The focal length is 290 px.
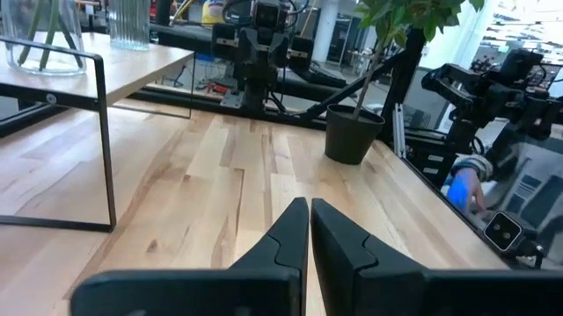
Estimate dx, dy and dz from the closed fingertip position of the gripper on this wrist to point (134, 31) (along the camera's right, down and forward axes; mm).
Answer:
(-294, -265, 425)

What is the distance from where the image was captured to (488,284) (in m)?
0.035

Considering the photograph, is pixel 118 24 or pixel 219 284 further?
pixel 118 24

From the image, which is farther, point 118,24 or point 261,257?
point 118,24

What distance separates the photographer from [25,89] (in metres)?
0.239

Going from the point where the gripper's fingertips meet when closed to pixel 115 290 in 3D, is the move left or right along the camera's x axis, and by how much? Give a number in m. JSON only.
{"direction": "left", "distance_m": 0.031}

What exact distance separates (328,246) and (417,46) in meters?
0.733

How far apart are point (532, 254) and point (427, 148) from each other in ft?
1.533

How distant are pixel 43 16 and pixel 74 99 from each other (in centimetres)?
12.4

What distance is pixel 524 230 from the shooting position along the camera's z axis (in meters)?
0.388

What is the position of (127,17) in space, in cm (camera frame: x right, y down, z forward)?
(-28.9, -26.5, 52.2)

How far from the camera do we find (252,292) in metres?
0.035

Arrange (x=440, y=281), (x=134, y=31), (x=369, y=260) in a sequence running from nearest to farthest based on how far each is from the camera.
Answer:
(x=440, y=281) < (x=369, y=260) < (x=134, y=31)

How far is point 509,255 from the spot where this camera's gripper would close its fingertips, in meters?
0.428

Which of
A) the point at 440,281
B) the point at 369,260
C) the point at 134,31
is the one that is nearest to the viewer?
the point at 440,281

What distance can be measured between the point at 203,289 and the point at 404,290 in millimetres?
28

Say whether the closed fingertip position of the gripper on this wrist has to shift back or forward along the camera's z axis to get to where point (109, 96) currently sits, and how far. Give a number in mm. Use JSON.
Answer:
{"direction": "forward", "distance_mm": 162}

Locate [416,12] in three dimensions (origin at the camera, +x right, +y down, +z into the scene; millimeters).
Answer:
(254, -285, 541)

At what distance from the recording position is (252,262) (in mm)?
60

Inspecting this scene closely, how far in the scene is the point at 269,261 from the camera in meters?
0.061

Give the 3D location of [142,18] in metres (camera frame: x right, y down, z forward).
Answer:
(-0.269, -0.270, 0.535)

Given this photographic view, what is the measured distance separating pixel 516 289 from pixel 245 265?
4.4 cm

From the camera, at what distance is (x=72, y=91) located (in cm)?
24.5

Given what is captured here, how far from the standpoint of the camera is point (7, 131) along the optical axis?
1.416 ft

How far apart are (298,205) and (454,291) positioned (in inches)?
2.53

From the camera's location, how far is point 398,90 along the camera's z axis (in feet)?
2.396

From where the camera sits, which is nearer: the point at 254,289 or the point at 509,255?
the point at 254,289
